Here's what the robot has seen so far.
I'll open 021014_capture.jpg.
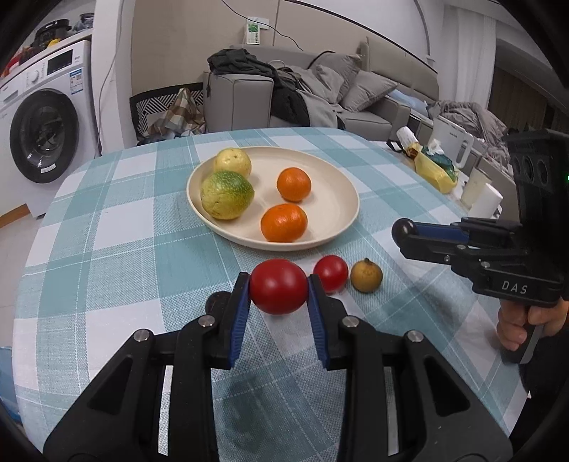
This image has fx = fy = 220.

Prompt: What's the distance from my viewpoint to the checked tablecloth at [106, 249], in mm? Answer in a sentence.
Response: The camera is 172mm from the checked tablecloth at [106, 249].

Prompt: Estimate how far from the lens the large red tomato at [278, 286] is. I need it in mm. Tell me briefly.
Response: Roughly 103mm.

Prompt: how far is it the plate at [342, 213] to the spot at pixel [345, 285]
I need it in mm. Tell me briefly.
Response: ~91mm

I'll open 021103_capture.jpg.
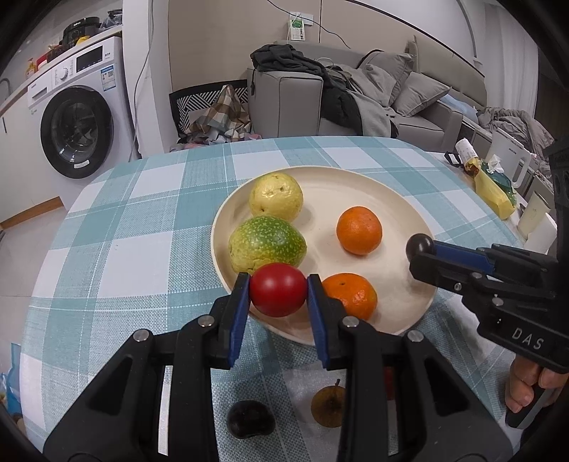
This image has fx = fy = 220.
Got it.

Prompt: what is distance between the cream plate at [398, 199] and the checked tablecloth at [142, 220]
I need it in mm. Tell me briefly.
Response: Roughly 280mm in a straight line.

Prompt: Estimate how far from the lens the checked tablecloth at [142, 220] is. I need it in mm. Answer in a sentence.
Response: I'd say 210mm.

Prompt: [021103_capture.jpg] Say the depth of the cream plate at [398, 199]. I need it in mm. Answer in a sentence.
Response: It's about 207mm away.

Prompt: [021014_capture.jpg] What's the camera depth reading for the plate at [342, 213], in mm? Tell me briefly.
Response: Close to 243mm.

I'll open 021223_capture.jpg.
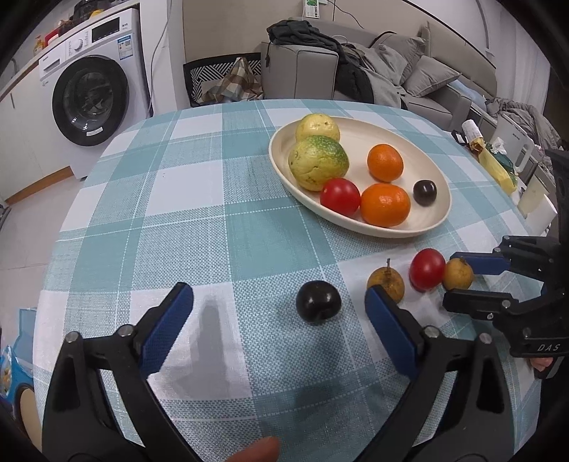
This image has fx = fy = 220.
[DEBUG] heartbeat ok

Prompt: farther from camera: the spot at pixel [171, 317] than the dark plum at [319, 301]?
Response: nope

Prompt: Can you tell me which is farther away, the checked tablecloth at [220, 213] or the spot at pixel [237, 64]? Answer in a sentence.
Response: The more distant is the spot at pixel [237, 64].

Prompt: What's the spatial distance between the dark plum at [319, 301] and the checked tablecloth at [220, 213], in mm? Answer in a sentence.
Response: That's roughly 108mm.

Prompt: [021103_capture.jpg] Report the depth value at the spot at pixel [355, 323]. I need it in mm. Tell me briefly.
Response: Looks like 76mm.

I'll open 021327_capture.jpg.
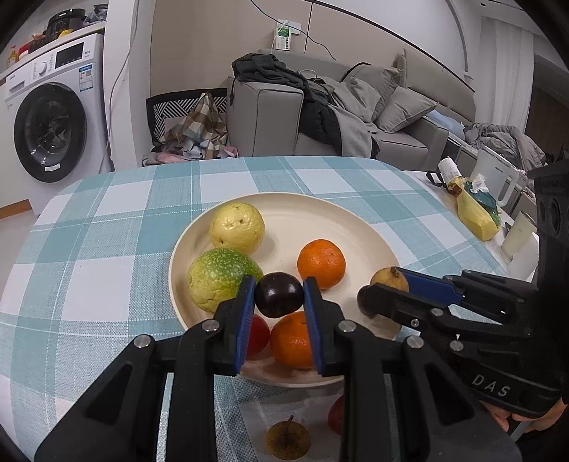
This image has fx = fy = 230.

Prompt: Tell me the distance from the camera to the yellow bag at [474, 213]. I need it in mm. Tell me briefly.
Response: About 447mm.

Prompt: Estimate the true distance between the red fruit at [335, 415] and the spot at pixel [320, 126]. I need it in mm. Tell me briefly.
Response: Best guess: 929mm.

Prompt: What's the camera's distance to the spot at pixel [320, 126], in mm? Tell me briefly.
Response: About 851mm from the camera.

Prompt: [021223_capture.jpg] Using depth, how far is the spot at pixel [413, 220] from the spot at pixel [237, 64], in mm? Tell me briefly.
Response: Approximately 1464mm.

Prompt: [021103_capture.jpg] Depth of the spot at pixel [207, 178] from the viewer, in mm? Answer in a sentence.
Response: The camera is 270mm from the spot at pixel [207, 178].

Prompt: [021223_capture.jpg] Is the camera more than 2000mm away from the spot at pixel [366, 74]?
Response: nope

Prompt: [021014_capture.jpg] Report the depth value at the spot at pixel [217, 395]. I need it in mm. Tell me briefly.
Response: Roughly 103mm from the viewpoint.

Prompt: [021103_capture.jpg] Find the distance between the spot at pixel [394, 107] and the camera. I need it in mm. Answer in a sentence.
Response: It's roughly 1117mm from the lens.

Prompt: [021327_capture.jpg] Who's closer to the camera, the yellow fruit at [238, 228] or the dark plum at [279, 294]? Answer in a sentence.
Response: It looks like the dark plum is nearer.

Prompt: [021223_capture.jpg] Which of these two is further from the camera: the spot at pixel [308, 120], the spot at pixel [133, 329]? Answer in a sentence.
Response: The spot at pixel [308, 120] is further away.

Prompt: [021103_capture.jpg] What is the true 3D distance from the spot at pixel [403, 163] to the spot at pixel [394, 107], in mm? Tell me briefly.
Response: About 1134mm apart.

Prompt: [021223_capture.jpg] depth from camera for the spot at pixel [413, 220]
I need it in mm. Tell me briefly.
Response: 176mm from the camera.

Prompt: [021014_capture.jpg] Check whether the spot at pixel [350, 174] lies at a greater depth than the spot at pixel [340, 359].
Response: yep

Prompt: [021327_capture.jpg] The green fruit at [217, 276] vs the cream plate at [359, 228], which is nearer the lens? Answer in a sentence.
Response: The closer one is the green fruit.

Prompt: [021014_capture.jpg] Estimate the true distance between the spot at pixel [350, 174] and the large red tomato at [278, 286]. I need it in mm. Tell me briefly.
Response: roughly 288mm

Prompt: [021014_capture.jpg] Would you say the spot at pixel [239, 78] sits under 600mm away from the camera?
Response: nope

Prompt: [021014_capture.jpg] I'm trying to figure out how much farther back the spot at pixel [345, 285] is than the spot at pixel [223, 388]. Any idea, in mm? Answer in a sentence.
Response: The gap is 73mm.

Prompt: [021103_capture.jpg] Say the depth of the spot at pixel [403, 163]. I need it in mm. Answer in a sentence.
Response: It's about 334mm away.

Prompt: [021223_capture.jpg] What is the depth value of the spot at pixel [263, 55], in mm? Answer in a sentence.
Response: It's 1107mm away.

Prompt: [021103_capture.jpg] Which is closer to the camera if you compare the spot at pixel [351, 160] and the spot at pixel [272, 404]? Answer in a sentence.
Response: The spot at pixel [272, 404] is nearer.

